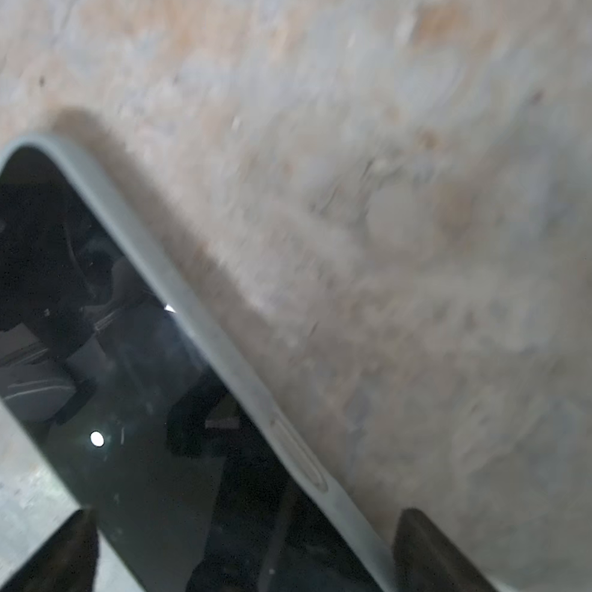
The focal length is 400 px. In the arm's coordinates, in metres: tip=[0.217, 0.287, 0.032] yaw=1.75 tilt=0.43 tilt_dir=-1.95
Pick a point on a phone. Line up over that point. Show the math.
Phone: at (241, 536)
Going straight down, the gripper lands at: (254, 493)
Offset right in the image ≈ -0.005 m
Offset up in the image ≈ -0.014 m
Image right, in the arm's axes = (cos(yaw), sin(yaw)) = (cos(1.75), sin(1.75)) = (-0.178, 0.984)
Image up, in the arm's axes = (-sin(yaw), cos(yaw)) = (-0.984, -0.178)
Move = offset right × image right + offset up × image up = -0.005 × (-0.178, 0.984) + (-0.014) × (-0.984, -0.178) = (0.015, -0.002) m
New position = tip + move = (0.217, 0.287) + (0.015, -0.002) = (0.232, 0.285) m
Distance to move = √(0.015² + (-0.002)²) = 0.015 m
Lined up to begin with (within 0.02 m)? 0.015 < 0.02, so yes
